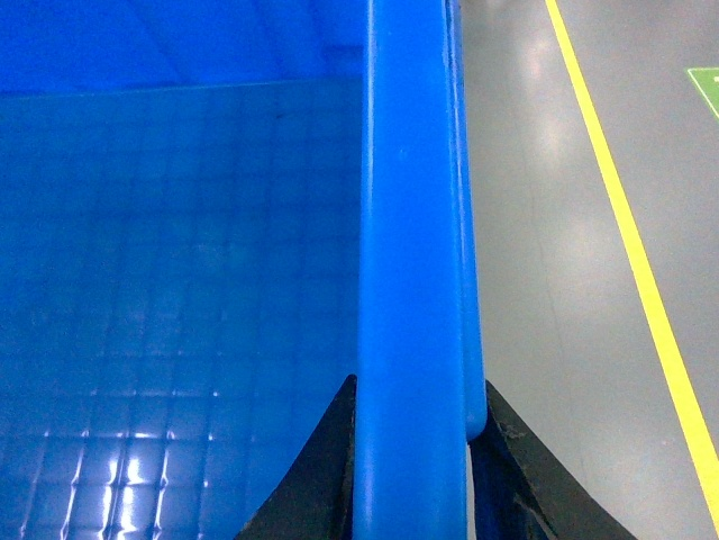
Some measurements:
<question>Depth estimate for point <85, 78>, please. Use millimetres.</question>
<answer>Roughly 273 mm.</answer>
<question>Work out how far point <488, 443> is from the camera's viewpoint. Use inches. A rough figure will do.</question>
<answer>3 in.</answer>
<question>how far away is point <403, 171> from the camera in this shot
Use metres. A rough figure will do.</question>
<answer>It's 0.08 m away.</answer>
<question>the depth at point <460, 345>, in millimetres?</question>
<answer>I'd say 69 mm.</answer>
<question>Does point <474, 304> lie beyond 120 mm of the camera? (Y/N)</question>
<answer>N</answer>
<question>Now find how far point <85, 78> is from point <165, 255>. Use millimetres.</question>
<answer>~127 mm</answer>
